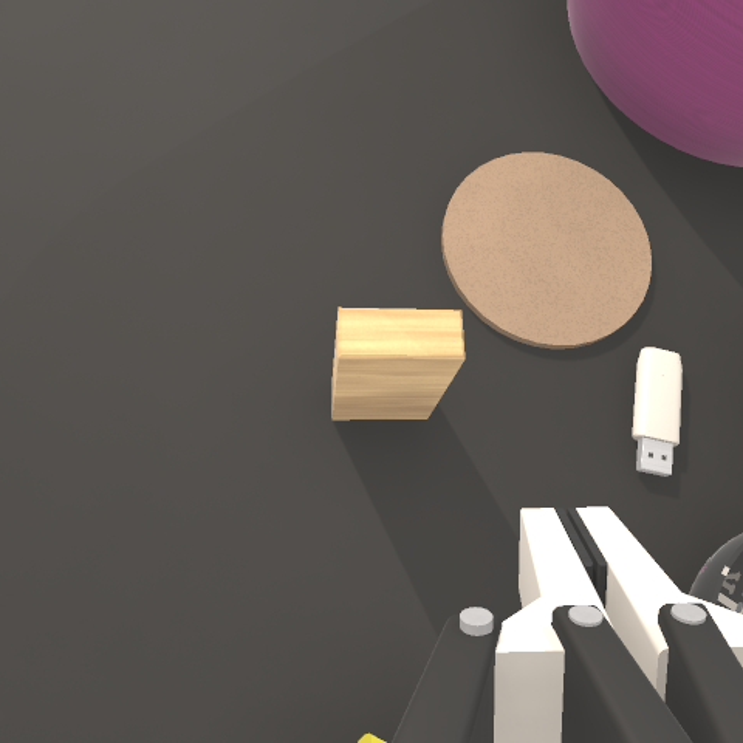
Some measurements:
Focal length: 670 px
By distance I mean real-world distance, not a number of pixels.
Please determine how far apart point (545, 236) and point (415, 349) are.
12 cm
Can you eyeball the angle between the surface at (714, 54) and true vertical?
8 deg
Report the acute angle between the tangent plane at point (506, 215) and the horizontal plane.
0 deg
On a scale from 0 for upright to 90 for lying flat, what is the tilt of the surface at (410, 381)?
0 deg
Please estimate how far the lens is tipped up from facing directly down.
19 deg
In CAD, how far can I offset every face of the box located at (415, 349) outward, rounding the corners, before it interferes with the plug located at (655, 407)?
8 cm
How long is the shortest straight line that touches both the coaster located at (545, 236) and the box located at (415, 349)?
3 cm
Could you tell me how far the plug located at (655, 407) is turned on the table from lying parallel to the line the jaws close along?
79 deg
